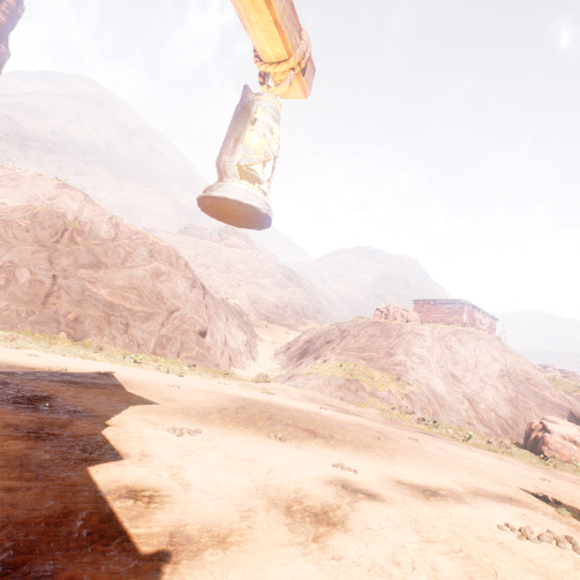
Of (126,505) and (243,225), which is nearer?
(243,225)

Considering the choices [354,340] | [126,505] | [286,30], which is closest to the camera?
[286,30]

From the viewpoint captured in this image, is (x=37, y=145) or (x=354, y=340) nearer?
(x=354, y=340)

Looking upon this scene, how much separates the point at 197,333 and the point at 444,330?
2141cm

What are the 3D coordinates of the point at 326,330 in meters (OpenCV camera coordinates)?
(3.95, 4.12, 38.05)

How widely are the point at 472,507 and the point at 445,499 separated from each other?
1.57 feet

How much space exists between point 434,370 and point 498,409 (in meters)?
5.00

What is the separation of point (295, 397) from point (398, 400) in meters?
6.49

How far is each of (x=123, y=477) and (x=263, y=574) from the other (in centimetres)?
260

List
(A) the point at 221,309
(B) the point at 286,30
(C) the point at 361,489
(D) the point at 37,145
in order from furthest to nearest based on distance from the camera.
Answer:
(D) the point at 37,145 > (A) the point at 221,309 > (C) the point at 361,489 > (B) the point at 286,30

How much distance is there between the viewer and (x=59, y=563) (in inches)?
130

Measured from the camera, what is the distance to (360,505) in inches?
218

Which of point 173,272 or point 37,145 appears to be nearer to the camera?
point 173,272

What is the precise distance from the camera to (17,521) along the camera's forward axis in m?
3.77

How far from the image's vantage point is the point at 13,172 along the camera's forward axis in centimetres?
3486

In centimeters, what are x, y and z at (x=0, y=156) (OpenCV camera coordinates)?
(-5551, -2601, 7496)

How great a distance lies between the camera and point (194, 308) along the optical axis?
30.9m

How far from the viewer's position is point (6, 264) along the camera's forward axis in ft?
79.1

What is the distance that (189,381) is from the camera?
1906 cm

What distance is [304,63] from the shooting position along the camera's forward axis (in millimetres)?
1257

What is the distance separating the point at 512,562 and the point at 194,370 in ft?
73.2

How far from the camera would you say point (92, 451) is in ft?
20.2

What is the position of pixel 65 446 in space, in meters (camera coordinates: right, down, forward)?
(-3.43, 2.41, 6.10)
